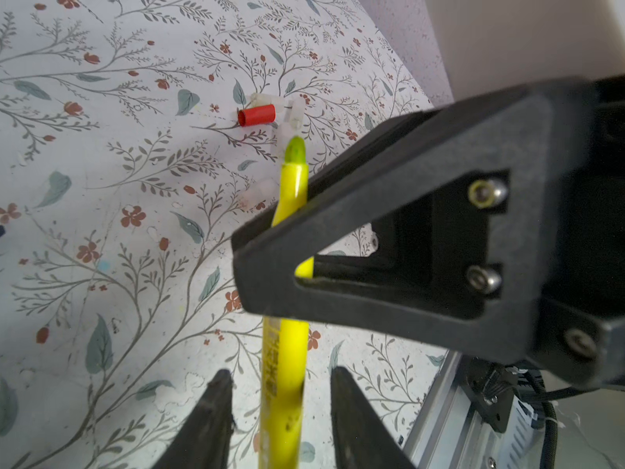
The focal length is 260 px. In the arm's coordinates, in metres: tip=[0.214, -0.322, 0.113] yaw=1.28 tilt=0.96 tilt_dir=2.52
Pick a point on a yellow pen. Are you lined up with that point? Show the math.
Yellow pen: pixel (284, 333)
Spot straight below the gripper: (283, 383)
Offset right in the image: about -0.009 m
Offset up in the image: about 0.014 m
Image right, in the arm's axes = (cos(yaw), sin(yaw)) = (cos(1.28), sin(1.28)) = (0.287, 0.958)
Image up, in the arm's axes = (-sin(yaw), cos(yaw)) = (-0.958, 0.287)
Move = offset right * image right + offset up * image up = -0.009 * (0.287, 0.958) + 0.014 * (-0.958, 0.287) = (-0.016, -0.005) m
Target = tip + move = (0.214, -0.322) + (-0.016, -0.005) = (0.198, -0.327) m
Distance to move = sqrt((-0.016)^2 + (-0.005)^2) = 0.017 m
Lined up (within 0.02 m)? 0.017 < 0.02, so yes
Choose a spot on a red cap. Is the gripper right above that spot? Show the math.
Red cap: pixel (261, 114)
Spot straight below the gripper: (283, 383)
Offset right in the image: about 0.021 m (as if seen from straight overhead; perspective puts the point's pixel left of the landing spot)
Offset up in the image: about 0.222 m
Image right, in the arm's axes = (cos(yaw), sin(yaw)) = (cos(1.28), sin(1.28)) = (0.287, 0.958)
Image up, in the arm's axes = (-sin(yaw), cos(yaw)) = (-0.958, 0.287)
Move = offset right * image right + offset up * image up = 0.021 * (0.287, 0.958) + 0.222 * (-0.958, 0.287) = (-0.207, 0.084) m
Target = tip + move = (0.214, -0.322) + (-0.207, 0.084) = (0.007, -0.238) m
Distance to move = sqrt((-0.207)^2 + 0.084^2) = 0.223 m
Lined up (within 0.02 m)? 0.223 >= 0.02, so no
